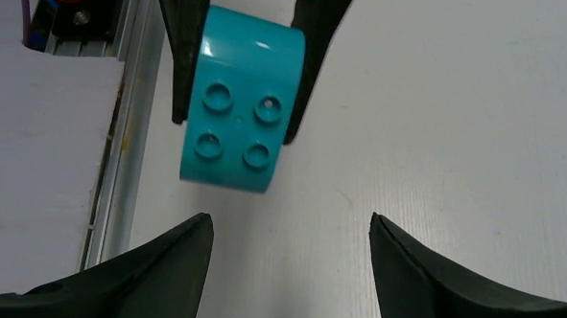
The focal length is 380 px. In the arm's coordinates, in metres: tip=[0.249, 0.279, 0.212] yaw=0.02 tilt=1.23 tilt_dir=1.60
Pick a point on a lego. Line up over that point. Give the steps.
Lego: pixel (240, 100)
Where the gripper would land: (304, 274)
Gap right in the image: about -0.013 m
Gap up in the image: about 0.029 m
Image right, in the arm's axes = (cos(yaw), sin(yaw)) = (cos(0.02), sin(0.02)) = (1.000, 0.020)
Image up, in the arm's axes = (-sin(yaw), cos(yaw)) = (-0.020, 1.000)
Move = gap right * image right + gap up * image up = -0.013 * (1.000, 0.020) + 0.029 * (-0.020, 1.000) = (-0.014, 0.029) m
Goal = tip + move = (0.249, 0.279) + (-0.014, 0.029) = (0.235, 0.308) m
Length of the move = sqrt((-0.014)^2 + 0.029^2) = 0.032 m
Lined up before the move (within 0.02 m)? 0.032 >= 0.02, so no
